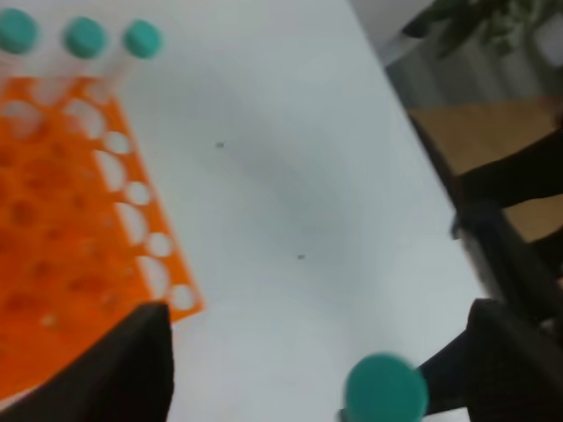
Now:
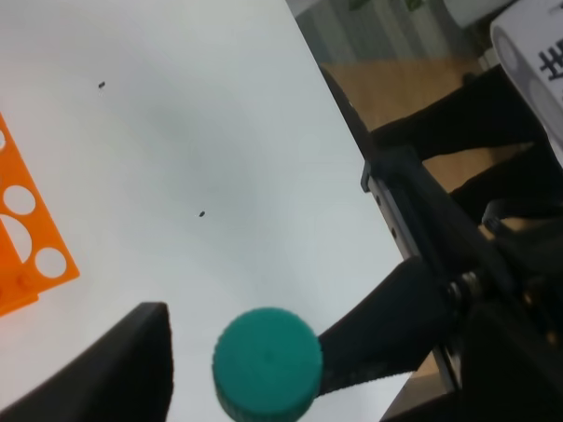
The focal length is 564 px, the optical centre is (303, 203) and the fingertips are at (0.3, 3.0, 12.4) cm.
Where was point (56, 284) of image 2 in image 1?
[187, 315]
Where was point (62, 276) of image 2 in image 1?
[192, 308]
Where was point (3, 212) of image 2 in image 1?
[147, 255]
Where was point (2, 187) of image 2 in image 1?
[148, 234]
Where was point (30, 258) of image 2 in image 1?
[166, 293]
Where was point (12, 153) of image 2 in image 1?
[155, 205]
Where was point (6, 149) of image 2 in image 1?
[152, 202]
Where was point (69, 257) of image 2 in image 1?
[198, 293]
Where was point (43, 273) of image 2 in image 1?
[176, 306]
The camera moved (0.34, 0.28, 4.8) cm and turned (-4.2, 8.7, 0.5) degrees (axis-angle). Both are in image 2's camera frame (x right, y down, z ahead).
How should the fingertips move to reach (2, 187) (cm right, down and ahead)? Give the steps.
Match in image 1: (148, 234)
Lens distortion: small
With the camera's turn undone = (148, 234) rotated by (4.2, -8.7, -0.5) degrees = (51, 195)
Disparity in x = 51 - 2 = 49 px
Pixels from centre = 51 - 303 = -252 px
Depth = (focal length · move right - pixels from centre · move ahead) / disparity = (564 · 0.34 - (-252) · 4.8) / 49 = (191.76 - (-1209.6)) / 49 = 1401.36 / 49 = 28.6 cm
Right of the camera ≈ -15.1 cm
Down from the camera ≈ -0.8 cm
Offset = (right, down, depth) - fingertips = (-15.1, -0.8, 28.6) - (0.3, 3.0, 12.4) = (-15.4, -3.8, 16.2) cm
If I closed now, would that point be between the fingertips? no
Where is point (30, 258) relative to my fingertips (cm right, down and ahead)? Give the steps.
Match in image 1: (166, 293)
Lens distortion: small
With the camera's turn undone = (166, 293) rotated by (4.2, -8.7, -0.5) degrees = (73, 256)
Disparity in x = 73 - 30 = 43 px
Pixels from centre = 73 - 303 = -230 px
Depth = (focal length · move right - pixels from centre · move ahead) / disparity = (564 · 0.34 - (-230) · 4.8) / 43 = (191.76 - (-1104)) / 43 = 1295.76 / 43 = 30.1 cm
Right of the camera = (x - centre x) · depth / focal length = (30 - 303) · 30.1 / 564 = -14.6 cm
Down from the camera = (y - centre y) · depth / focal length = (258 - 203) · 30.1 / 564 = 2.9 cm
Offset = (right, down, depth) - fingertips = (-14.6, 2.9, 30.1) - (0.3, 3.0, 12.4) = (-14.9, -0.1, 17.7) cm
If I closed now, would that point be between the fingertips? no
